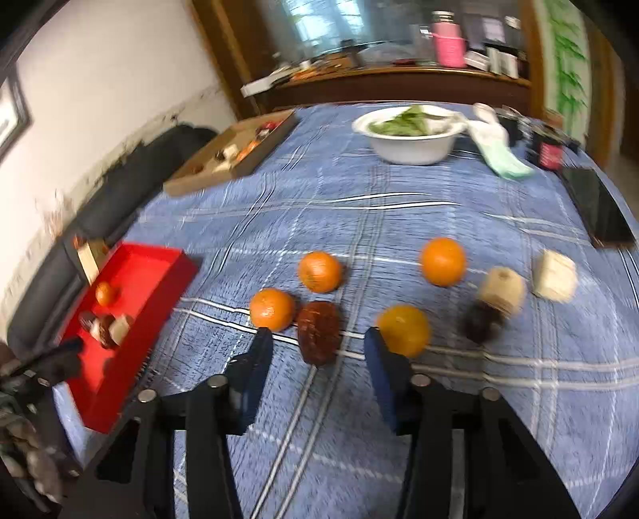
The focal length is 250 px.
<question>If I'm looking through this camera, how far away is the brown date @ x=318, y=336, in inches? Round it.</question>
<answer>Maybe 6 in.</answer>
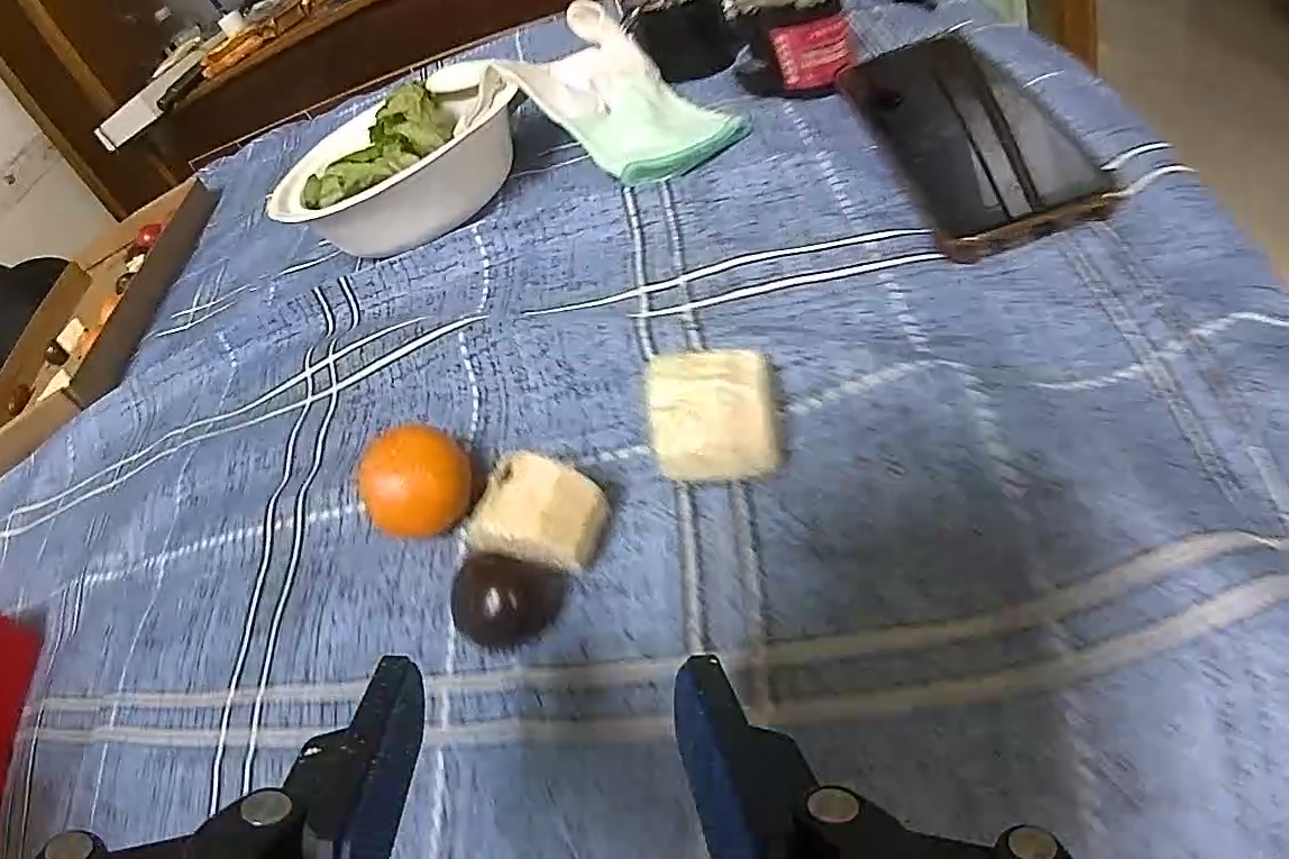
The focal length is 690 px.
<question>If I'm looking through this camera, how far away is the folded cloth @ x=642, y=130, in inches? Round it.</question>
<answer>Maybe 11 in.</answer>
